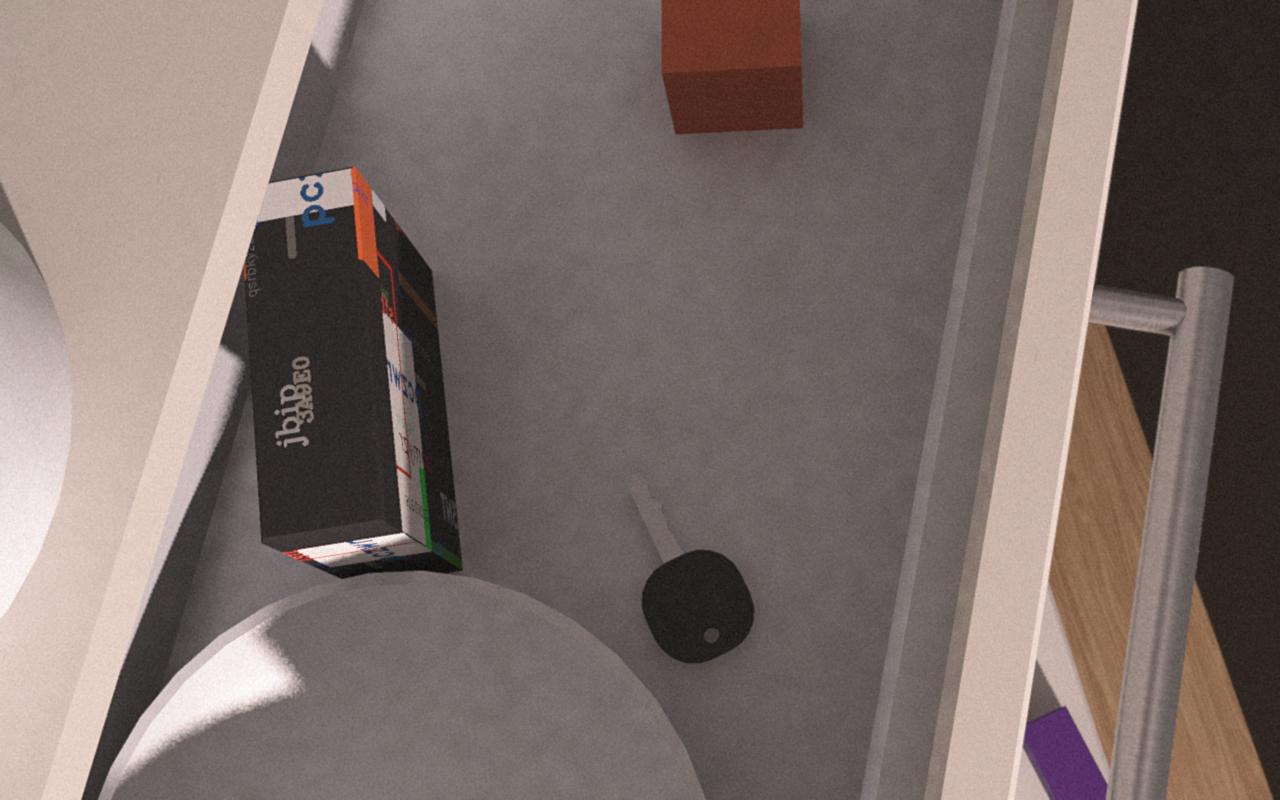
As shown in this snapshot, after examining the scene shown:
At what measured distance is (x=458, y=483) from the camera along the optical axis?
0.375 m

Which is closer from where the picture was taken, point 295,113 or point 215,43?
point 215,43

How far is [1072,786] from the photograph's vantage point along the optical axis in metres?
0.596

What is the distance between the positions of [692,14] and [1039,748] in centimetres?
37.4

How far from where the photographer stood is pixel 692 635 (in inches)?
13.92

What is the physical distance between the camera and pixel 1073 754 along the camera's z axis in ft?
1.967

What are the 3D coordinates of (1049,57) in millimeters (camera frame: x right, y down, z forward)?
(80, -67, 279)

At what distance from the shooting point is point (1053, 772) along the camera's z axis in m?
0.599

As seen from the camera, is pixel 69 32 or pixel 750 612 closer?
pixel 69 32

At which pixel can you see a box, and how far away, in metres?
[347,384], 0.311 metres

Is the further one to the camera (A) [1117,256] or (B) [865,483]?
(A) [1117,256]

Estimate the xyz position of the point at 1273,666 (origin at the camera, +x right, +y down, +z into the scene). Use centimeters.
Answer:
(60.2, 25.3, 136.3)

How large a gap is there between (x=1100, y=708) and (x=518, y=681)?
1303 mm

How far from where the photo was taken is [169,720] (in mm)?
340

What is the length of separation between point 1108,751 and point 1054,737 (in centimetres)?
98.2

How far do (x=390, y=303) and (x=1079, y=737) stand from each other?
394 mm

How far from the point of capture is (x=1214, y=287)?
297 millimetres

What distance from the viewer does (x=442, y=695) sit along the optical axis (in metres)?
0.354
